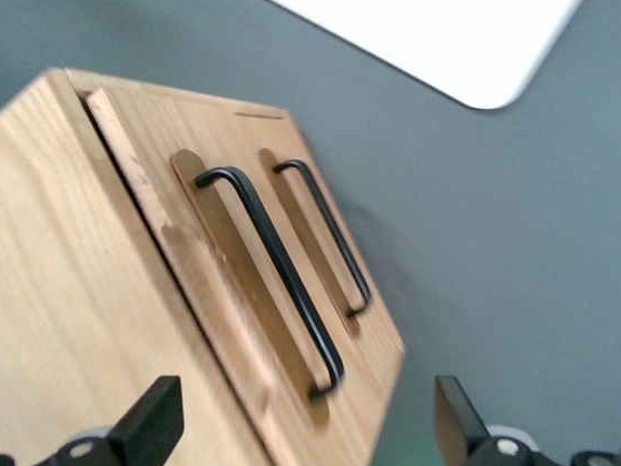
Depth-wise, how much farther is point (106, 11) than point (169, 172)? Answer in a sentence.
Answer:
Along the optical axis, point (106, 11) is offset behind point (169, 172) by 34.7 centimeters.
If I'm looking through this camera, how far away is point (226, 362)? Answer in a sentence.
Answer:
The range from the camera to point (226, 362) is 24.1 centimeters.
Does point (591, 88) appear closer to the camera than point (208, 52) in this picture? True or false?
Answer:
True.
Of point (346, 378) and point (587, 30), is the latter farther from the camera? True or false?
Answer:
True.
